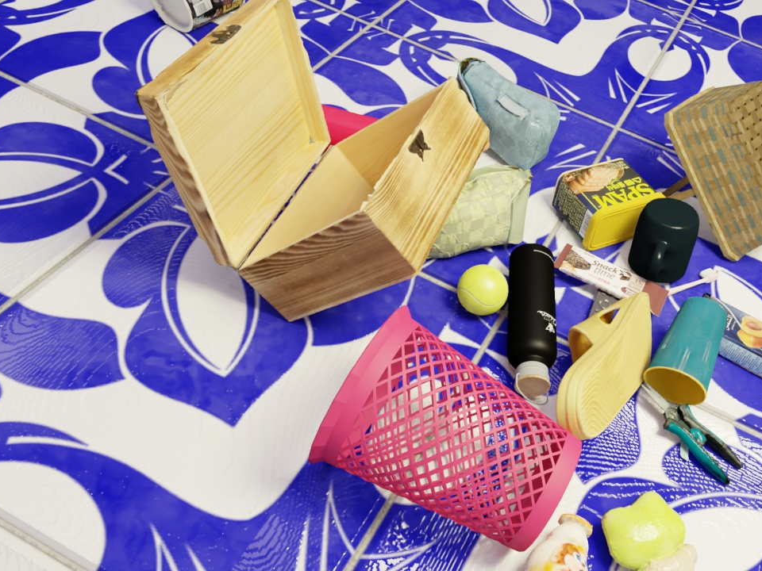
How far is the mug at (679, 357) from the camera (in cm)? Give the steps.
Edges: (703, 297), (672, 403)
Real size ≈ 13.7 cm
Size in pixels = √((703 − 672)² + (403 − 297)²) = 110 px
Focal length ≈ 730 px
Distance from the camera = focal length × real size ÷ size in pixels = 730 × 13.7 ÷ 110 = 90.9 cm
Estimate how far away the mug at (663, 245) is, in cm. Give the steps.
Edges: (676, 199), (649, 280)
Real size ≈ 12.0 cm
Size in pixels = √((676 − 649)² + (280 − 199)²) = 85 px
Distance from the camera = focal length × real size ÷ size in pixels = 730 × 12.0 ÷ 85 = 103.1 cm
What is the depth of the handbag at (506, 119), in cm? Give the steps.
Edges: (457, 75), (555, 133)
Real size ≈ 18.0 cm
Size in pixels = √((555 − 457)² + (133 − 75)²) = 114 px
Distance from the camera = focal length × real size ÷ size in pixels = 730 × 18.0 ÷ 114 = 115.3 cm
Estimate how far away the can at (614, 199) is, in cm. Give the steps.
Edges: (562, 173), (633, 236)
Real size ≈ 14.2 cm
Size in pixels = √((633 − 562)² + (236 − 173)²) = 95 px
Distance from the camera = focal length × real size ÷ size in pixels = 730 × 14.2 ÷ 95 = 109.1 cm
